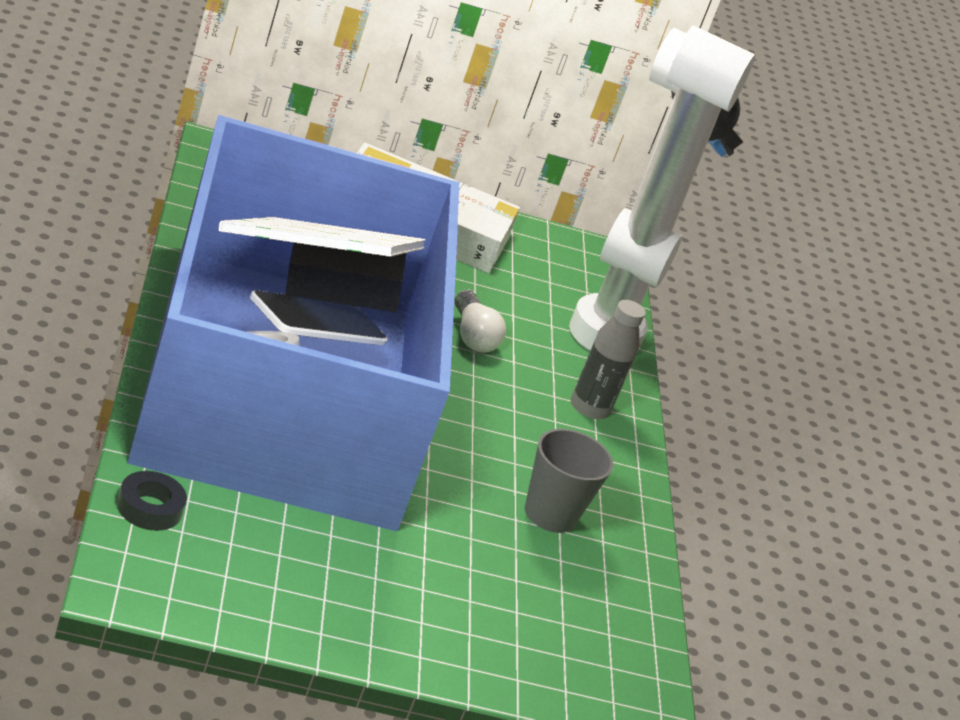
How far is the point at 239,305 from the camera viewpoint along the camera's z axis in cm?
222.8

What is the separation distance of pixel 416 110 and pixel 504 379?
0.530 meters

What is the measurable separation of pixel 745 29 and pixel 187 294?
3.332 m

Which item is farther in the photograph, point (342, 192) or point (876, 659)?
point (876, 659)

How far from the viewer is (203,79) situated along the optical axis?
2.648 meters

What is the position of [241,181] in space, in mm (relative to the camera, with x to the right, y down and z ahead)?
(-249, -186, 2226)

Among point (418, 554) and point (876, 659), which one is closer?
point (418, 554)

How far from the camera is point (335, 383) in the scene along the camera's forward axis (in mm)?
1917

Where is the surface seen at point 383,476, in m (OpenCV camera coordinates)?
(-0.089, 0.108, 1.976)

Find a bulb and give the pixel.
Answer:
(479,323)

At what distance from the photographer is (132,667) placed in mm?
2903

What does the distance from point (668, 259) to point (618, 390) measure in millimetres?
162

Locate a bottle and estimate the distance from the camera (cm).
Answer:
(609, 362), 222.4 cm

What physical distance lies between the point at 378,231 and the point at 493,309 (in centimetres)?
15.0

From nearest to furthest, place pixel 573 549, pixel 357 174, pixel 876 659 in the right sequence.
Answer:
pixel 573 549 → pixel 357 174 → pixel 876 659

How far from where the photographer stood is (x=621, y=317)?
2.205 metres

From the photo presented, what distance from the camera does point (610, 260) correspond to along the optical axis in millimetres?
2321

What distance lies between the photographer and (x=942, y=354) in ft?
14.073

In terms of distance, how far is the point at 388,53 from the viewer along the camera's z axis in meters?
2.626
